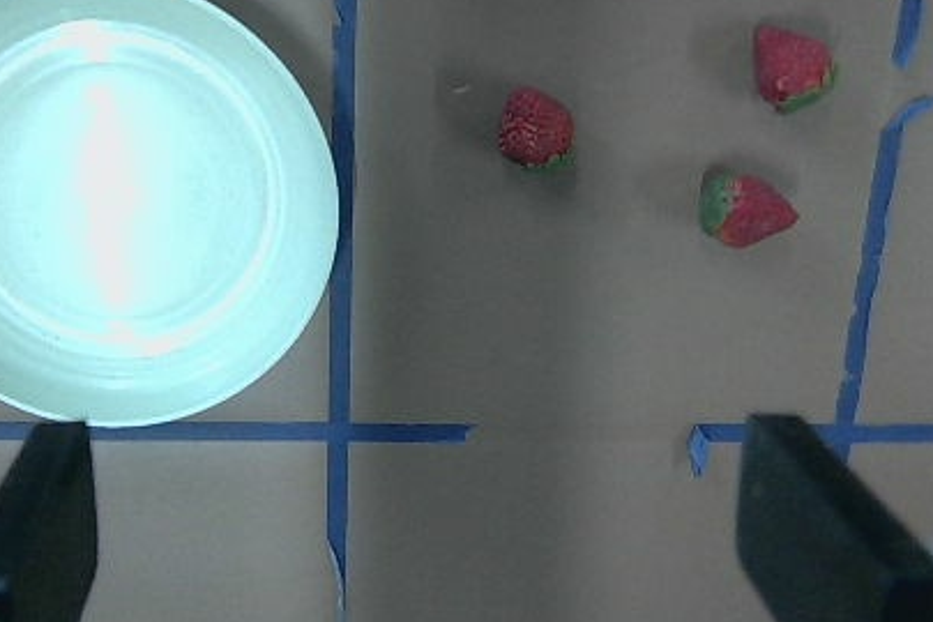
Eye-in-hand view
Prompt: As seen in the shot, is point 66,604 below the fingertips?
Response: yes

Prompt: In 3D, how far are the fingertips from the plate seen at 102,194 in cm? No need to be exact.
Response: 33 centimeters

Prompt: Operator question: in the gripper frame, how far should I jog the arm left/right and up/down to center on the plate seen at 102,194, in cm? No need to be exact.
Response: left by 12 centimeters / down by 3 centimeters

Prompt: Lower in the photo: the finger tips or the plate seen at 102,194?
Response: the finger tips

